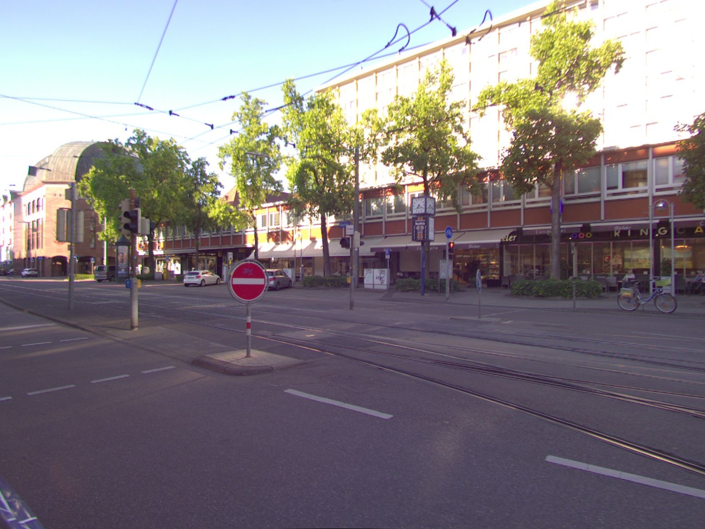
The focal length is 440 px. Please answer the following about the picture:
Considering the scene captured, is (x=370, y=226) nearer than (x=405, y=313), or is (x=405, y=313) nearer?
(x=405, y=313)

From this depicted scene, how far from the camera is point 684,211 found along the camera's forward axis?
22807 millimetres

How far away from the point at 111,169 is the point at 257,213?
690 inches

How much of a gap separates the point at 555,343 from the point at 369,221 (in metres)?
32.7

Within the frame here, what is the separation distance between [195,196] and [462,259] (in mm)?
28210

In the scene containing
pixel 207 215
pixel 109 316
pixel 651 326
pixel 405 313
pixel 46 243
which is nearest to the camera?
pixel 651 326

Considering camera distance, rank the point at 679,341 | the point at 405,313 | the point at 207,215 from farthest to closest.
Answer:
the point at 207,215, the point at 405,313, the point at 679,341

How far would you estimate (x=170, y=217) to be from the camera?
53.2m

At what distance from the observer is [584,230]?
27.6 m

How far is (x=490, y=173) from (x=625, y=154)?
7.76 meters

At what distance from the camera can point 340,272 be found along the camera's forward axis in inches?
1688

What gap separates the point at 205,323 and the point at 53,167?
81911mm

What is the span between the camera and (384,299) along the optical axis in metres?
24.3

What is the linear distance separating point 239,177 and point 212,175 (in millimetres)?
10925

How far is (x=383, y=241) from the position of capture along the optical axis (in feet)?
118

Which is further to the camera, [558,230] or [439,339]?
[558,230]

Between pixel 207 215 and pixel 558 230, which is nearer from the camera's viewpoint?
pixel 558 230

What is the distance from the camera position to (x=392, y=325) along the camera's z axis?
11.8 m

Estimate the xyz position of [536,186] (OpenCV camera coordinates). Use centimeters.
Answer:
(1148, -476, 2778)

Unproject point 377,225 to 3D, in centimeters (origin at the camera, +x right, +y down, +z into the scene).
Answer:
(207, -317, 3632)

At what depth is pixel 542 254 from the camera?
35627 mm

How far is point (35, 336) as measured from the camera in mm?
10177

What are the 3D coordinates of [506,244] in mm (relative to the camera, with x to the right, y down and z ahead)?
(10736, -1374, 30934)
